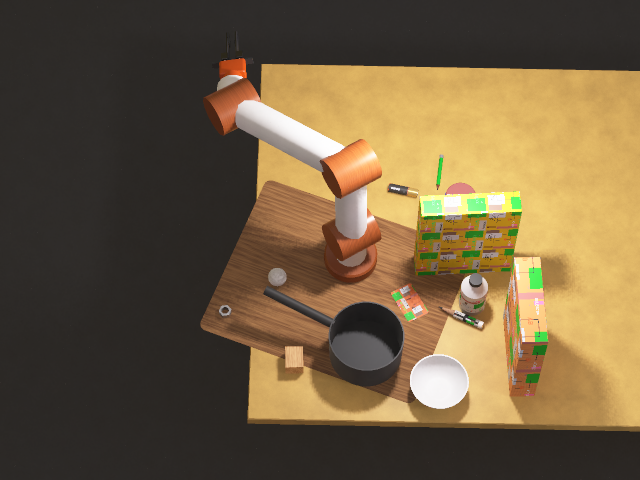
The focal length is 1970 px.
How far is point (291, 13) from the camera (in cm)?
574.2
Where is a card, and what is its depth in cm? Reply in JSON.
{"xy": [409, 302], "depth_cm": 454.5}
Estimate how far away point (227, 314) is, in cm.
451.5
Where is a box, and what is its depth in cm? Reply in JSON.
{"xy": [466, 233], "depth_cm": 440.1}
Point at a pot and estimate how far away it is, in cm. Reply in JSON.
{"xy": [357, 339], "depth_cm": 449.8}
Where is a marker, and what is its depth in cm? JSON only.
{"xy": [464, 317], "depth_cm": 451.0}
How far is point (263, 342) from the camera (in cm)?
449.8
